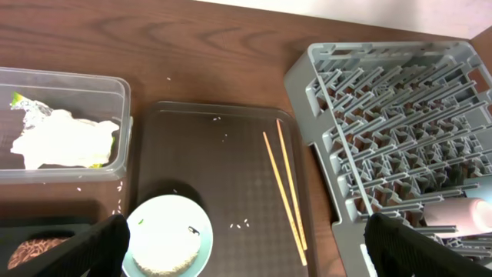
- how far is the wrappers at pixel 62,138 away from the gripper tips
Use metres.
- ~0.357 metres
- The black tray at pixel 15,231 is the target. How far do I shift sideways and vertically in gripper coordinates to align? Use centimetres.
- 30.1 centimetres to the left, 17.8 centimetres down
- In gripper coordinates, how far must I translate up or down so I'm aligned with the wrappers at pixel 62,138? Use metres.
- 0.079 metres down
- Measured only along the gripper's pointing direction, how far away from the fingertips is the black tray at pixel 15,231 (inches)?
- ~6.4 inches
